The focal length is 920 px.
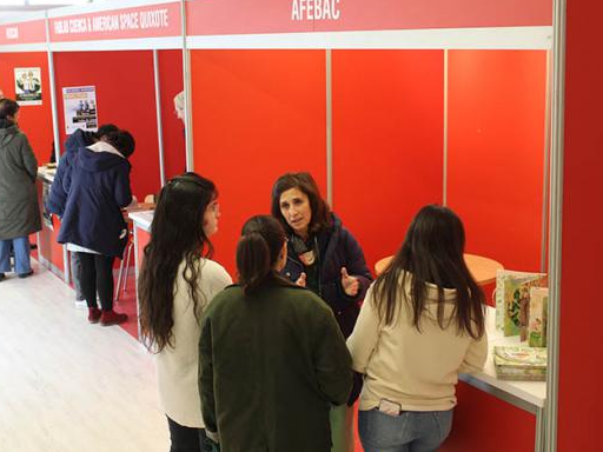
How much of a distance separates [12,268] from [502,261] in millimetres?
4490

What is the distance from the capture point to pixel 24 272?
757 cm

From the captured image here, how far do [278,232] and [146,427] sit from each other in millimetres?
2360

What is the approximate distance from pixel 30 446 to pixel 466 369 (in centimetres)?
255

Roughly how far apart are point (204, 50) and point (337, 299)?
1.75m

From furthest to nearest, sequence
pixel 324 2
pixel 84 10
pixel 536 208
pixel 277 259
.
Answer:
1. pixel 84 10
2. pixel 536 208
3. pixel 324 2
4. pixel 277 259

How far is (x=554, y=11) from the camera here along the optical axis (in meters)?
2.38

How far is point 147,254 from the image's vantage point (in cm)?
289

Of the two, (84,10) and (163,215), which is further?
(84,10)

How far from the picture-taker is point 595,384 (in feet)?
8.61

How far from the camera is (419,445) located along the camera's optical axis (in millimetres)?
2841

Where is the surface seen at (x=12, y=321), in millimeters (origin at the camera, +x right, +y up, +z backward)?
(-2024, -672, -6413)

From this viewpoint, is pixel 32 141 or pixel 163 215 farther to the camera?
pixel 32 141

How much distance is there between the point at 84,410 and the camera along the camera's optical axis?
4866 mm

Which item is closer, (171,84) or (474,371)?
(474,371)

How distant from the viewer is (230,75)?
480 centimetres

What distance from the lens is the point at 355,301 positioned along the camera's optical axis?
3.64 meters

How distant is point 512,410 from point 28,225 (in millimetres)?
5382

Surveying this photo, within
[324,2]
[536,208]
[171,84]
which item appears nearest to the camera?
[324,2]

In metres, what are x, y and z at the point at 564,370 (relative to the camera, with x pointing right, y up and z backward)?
(0.74, -0.41, -2.59)

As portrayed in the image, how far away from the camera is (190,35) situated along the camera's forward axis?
4.66 m

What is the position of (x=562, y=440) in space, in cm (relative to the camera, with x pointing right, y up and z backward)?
(75, -62, -263)

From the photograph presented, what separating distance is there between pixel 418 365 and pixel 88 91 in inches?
213
